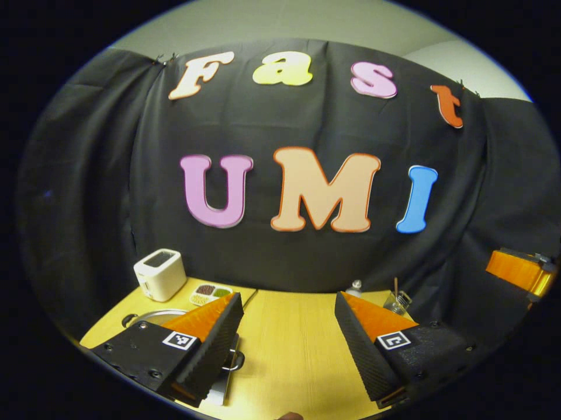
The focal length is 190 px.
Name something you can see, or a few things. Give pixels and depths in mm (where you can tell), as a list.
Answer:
- white toaster [160, 275]: 525 mm
- small divided dish [210, 291]: 633 mm
- metal loop handle [236, 362]
- metal pot [152, 315]
- stick [396, 286]
- wooden table [295, 349]: 405 mm

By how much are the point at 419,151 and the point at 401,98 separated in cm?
20.7

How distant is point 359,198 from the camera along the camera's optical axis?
0.502 m

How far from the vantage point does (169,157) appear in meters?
0.549

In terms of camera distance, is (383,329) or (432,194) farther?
(432,194)

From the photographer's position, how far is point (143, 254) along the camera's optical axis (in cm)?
67.0

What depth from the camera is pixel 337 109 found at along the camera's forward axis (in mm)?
441

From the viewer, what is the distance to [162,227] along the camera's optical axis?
62.5 cm

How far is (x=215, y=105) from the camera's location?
498 millimetres

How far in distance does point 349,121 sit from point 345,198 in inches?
10.07

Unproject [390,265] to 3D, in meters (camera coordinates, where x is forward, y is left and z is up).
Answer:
(0.583, -0.407, -0.233)

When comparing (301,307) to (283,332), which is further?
(301,307)

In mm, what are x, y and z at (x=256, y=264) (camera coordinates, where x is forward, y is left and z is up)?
(619, 83, -214)

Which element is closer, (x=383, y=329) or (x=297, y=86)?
(x=383, y=329)

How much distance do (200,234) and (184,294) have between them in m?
0.293

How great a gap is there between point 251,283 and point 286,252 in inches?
8.22

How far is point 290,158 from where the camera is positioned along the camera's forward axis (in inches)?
19.81

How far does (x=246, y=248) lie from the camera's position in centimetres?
60.5
